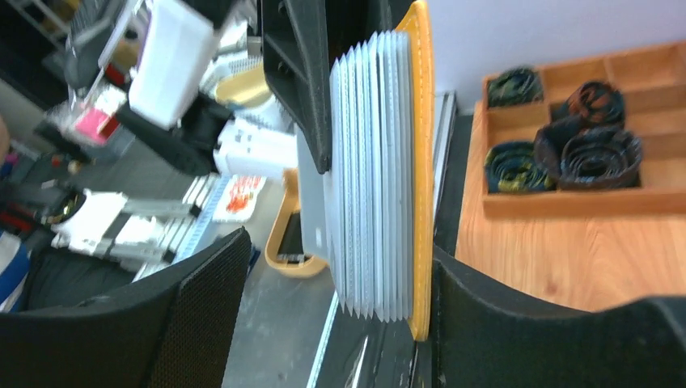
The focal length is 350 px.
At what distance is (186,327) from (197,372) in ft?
0.05

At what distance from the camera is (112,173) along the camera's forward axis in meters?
2.95

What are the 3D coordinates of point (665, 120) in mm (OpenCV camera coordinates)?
(447, -99, 474)

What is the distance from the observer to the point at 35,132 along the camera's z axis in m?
3.32

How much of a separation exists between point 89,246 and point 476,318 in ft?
3.15

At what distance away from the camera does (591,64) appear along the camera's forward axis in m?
0.53

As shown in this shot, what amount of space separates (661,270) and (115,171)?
3431 mm

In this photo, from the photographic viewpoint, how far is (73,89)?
455 mm

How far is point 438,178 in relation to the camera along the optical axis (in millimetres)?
572

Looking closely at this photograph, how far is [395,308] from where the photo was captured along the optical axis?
0.384ft

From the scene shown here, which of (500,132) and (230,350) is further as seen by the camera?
(500,132)

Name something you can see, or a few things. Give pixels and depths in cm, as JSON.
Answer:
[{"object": "yellow cover", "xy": [421, 162], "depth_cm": 10.7}, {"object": "brown compartment tray", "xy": [497, 206], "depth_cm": 46.1}, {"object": "leaves", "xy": [372, 162], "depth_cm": 11.4}]

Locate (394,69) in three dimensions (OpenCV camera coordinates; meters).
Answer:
(0.017, -0.039, 0.109)

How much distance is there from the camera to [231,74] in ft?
2.95

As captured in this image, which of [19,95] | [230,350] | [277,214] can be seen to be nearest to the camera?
[230,350]

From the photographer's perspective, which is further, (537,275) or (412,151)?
(537,275)

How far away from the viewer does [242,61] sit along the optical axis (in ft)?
2.96

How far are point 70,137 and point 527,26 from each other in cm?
366.9
